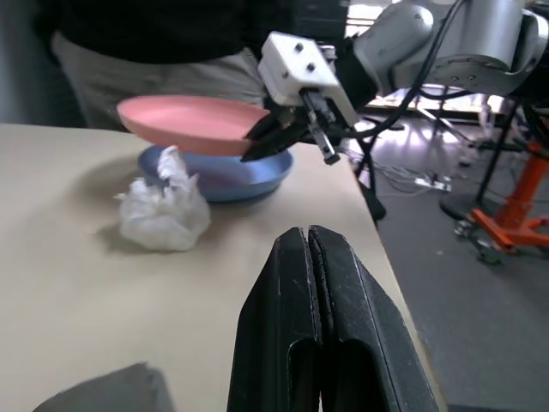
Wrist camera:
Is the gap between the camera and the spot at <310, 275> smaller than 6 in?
yes
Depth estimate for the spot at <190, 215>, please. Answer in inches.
11.7 in
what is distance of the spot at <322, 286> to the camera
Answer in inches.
2.7 in
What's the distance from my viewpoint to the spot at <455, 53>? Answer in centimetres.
26.1 cm
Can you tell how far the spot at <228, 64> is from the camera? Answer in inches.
29.1 in
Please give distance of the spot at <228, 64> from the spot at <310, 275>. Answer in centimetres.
75.2 cm
